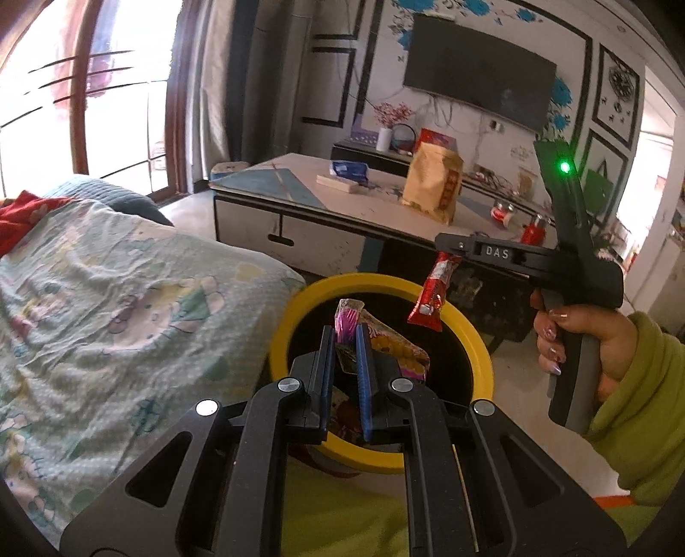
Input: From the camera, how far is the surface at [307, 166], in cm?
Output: 117.6 centimeters
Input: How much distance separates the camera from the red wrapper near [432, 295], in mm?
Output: 214 millimeters
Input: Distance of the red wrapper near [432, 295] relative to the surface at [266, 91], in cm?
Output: 236.4 centimeters
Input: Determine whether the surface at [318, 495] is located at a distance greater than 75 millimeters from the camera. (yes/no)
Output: yes
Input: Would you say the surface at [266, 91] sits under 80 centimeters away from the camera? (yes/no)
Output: no
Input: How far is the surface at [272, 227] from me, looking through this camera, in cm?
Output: 88.6 centimeters
